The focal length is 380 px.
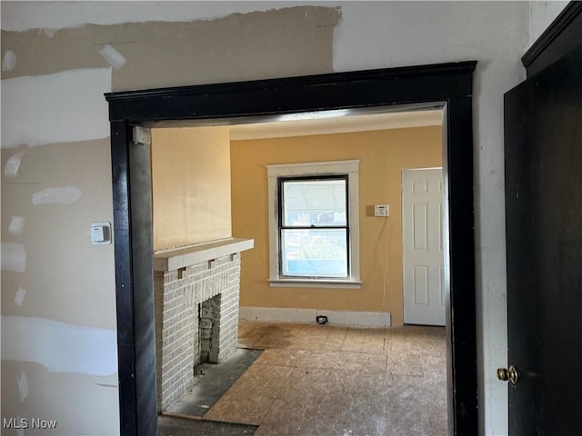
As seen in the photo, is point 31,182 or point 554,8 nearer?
point 554,8

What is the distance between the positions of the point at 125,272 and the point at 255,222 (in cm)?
332

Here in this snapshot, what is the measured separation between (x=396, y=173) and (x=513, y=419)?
350cm

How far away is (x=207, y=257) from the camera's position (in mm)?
2969

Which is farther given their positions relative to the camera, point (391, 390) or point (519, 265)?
point (391, 390)

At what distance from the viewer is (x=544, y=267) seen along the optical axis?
1.09m

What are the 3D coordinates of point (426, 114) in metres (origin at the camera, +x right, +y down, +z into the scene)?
(1.46, -1.12, 4.11)

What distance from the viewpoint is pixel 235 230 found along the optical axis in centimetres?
507

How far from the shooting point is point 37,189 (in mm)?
1825

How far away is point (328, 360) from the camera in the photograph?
144 inches

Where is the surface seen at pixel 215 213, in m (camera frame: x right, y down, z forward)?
(-0.71, -0.05, 3.58)

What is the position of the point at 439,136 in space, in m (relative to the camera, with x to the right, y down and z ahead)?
(1.73, -0.95, 4.43)

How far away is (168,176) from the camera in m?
2.80

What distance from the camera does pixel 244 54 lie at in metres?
1.60

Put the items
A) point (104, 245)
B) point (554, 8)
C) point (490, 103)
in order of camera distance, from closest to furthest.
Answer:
point (554, 8) < point (490, 103) < point (104, 245)

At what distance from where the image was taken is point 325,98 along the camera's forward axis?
59.6 inches

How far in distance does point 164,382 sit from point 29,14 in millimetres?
2375

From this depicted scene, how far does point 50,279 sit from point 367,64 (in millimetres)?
1740

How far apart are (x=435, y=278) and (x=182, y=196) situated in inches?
125

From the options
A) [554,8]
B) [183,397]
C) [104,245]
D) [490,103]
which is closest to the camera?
[554,8]

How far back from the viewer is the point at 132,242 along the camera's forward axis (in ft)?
5.61

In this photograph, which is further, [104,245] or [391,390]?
[391,390]

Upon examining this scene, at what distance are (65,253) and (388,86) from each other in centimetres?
163
